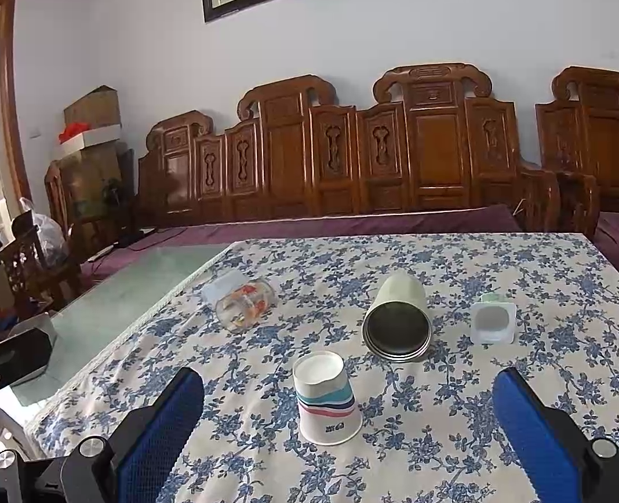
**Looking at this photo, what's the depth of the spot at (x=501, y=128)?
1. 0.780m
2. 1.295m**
2.

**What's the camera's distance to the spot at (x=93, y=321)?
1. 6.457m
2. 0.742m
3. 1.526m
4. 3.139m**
2.

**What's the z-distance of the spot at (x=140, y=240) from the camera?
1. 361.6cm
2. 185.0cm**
2.

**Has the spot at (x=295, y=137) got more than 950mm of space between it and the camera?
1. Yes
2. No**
1.

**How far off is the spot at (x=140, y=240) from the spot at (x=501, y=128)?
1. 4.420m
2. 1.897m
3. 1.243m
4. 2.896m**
2.

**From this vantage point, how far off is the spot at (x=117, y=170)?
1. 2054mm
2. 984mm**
1.

